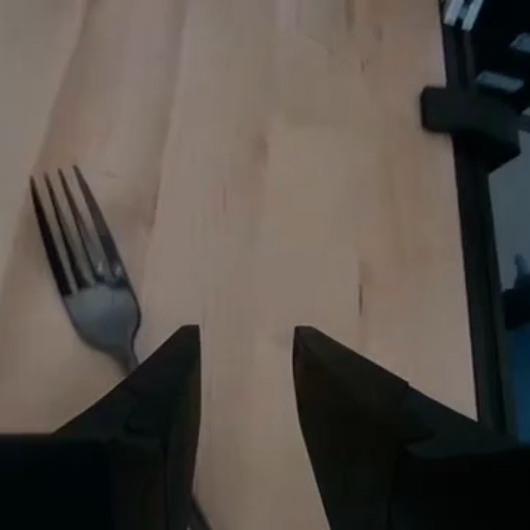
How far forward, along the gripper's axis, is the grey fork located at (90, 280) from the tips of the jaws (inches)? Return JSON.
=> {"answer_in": 2.7}
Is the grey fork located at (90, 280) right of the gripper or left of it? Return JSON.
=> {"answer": "left"}
